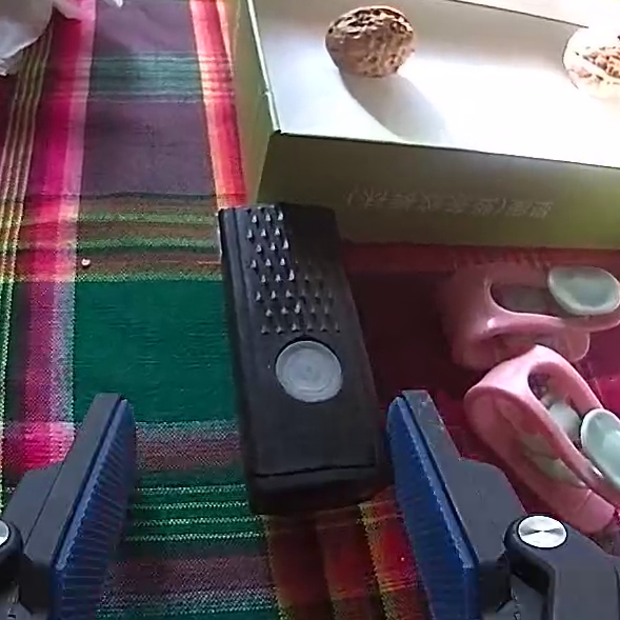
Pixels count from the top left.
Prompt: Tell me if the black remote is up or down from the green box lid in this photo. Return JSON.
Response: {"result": "down"}

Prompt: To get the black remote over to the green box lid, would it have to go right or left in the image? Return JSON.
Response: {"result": "right"}

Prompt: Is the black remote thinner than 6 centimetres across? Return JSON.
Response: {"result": true}

